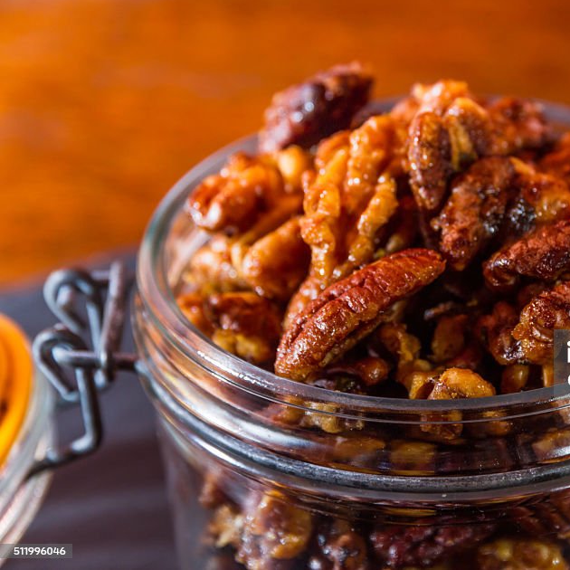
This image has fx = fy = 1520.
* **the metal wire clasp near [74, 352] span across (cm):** 1.8
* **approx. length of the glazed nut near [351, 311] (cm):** 2.8
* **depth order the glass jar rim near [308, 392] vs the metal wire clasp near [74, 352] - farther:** metal wire clasp
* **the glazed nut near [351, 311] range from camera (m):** 0.214
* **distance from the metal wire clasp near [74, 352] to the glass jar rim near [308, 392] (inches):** 2.2
